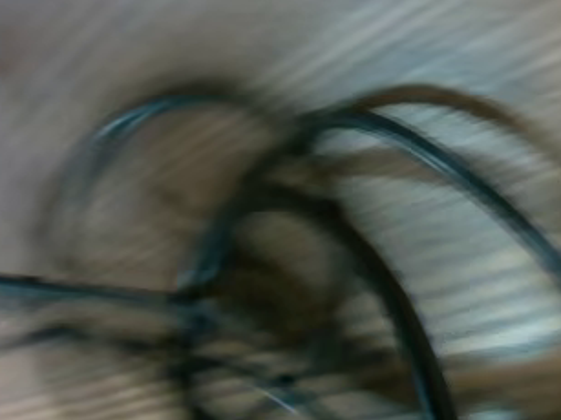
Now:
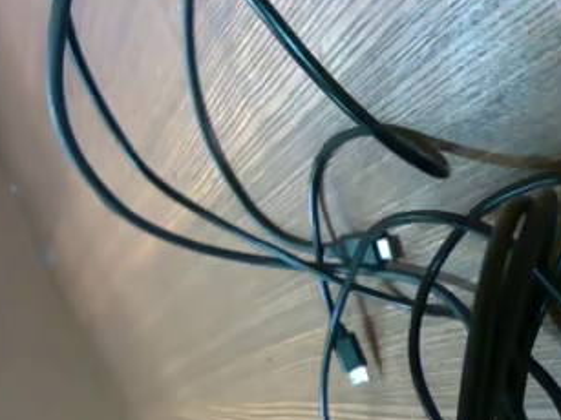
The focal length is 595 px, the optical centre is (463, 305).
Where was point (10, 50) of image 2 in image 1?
out of view
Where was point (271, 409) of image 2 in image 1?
out of view
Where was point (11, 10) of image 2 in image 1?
out of view
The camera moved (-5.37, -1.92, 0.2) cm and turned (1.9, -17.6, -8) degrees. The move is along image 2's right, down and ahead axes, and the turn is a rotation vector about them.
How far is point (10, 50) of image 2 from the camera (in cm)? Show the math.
Same point in image 1: out of view, so can't triangulate
Estimated depth ≈ 50.6 cm
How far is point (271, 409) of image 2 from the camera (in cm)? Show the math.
Same point in image 1: out of view, so can't triangulate
Estimated depth ≈ 36.3 cm
